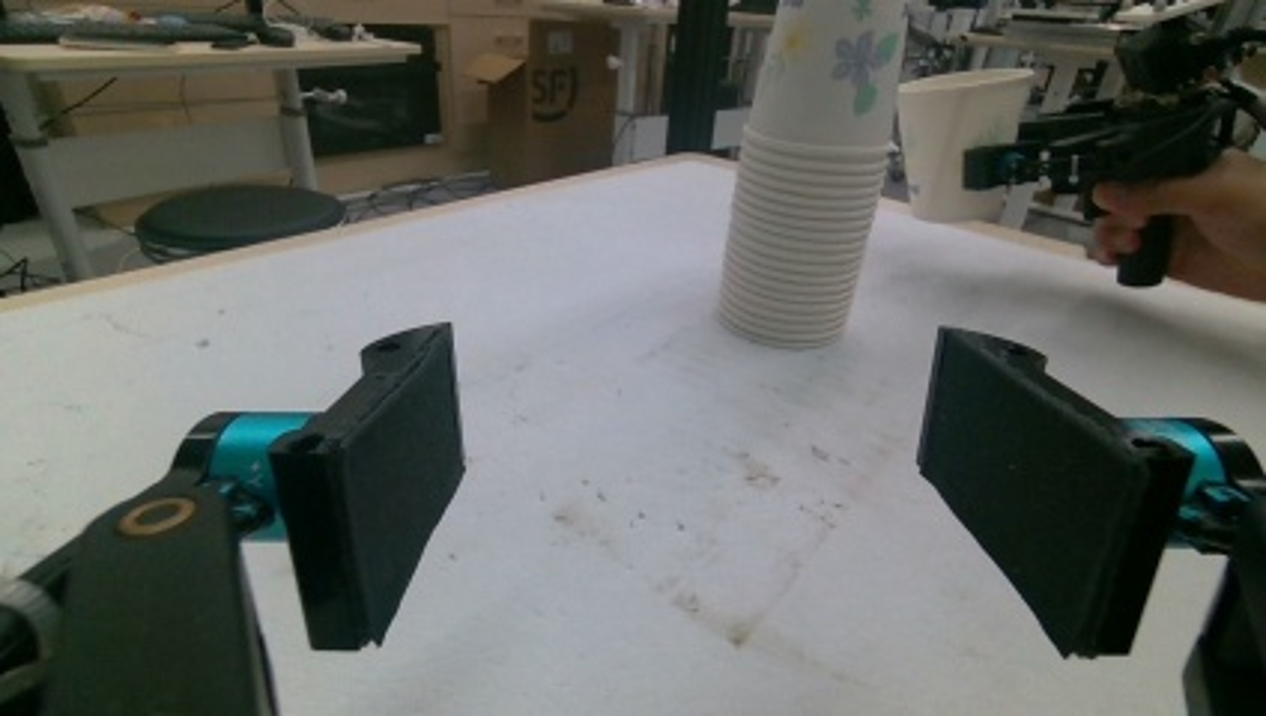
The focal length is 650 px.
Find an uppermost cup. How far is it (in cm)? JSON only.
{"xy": [825, 102], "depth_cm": 28.5}
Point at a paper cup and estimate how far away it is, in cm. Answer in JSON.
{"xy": [959, 108], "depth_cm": 37.8}
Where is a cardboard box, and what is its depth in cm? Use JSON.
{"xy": [550, 88], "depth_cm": 254.8}
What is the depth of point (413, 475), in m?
0.086
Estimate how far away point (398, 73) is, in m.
2.608
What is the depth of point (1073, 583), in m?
0.072
